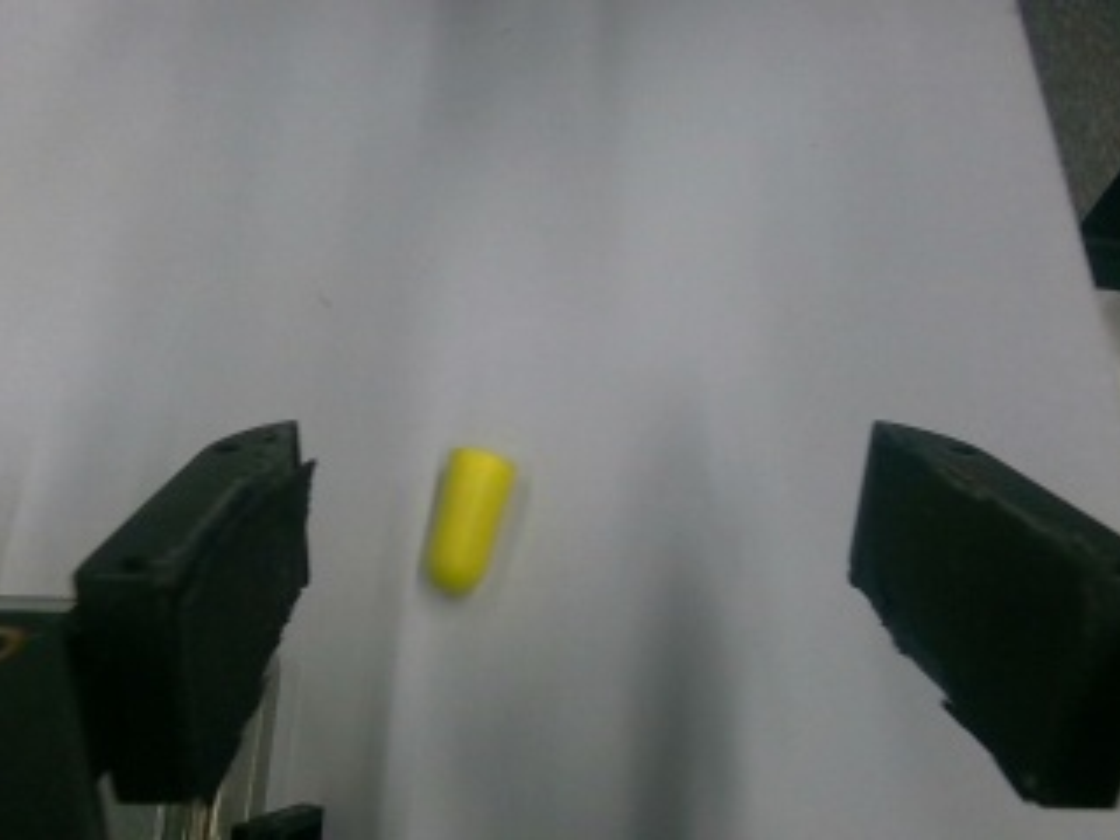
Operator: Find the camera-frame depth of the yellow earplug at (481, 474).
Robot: 13.4 centimetres
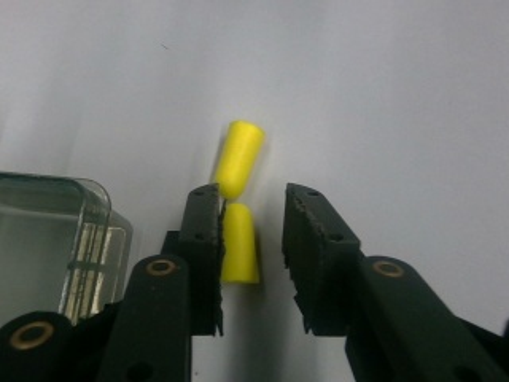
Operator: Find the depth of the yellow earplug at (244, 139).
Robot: 11.1 centimetres
